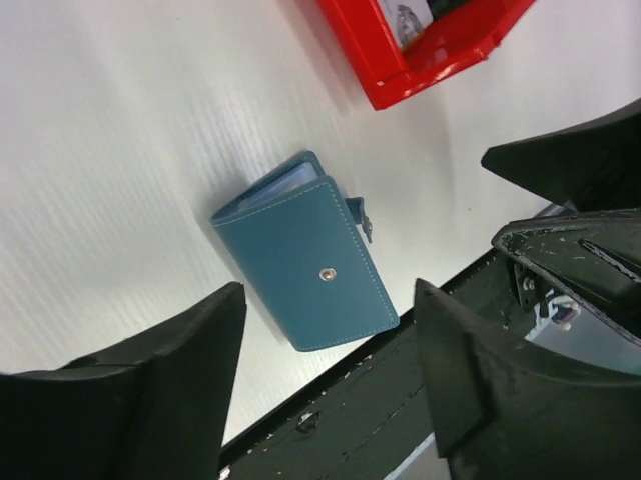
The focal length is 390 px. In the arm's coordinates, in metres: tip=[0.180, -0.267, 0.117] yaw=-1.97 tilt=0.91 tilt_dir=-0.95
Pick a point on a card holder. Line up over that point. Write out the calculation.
Card holder: pixel (300, 262)
Spot straight below the gripper: (247, 259)
Gap right in the image ≈ 0.025 m
Gap up in the image ≈ -0.002 m
Image right, in the arm's axes = (cos(yaw), sin(yaw)) = (cos(-1.97), sin(-1.97)) = (-0.389, -0.921)
Image up, in the arm's axes = (-sin(yaw), cos(yaw)) = (0.921, -0.389)
Move = gap right * image right + gap up * image up = 0.025 * (-0.389, -0.921) + (-0.002) * (0.921, -0.389) = (-0.012, -0.022) m
Goal = tip + move = (0.180, -0.267) + (-0.012, -0.022) = (0.168, -0.289) m
Distance to move = sqrt((-0.012)^2 + (-0.022)^2) = 0.025 m
Lined up to begin with (within 0.02 m)? 0.025 >= 0.02, so no
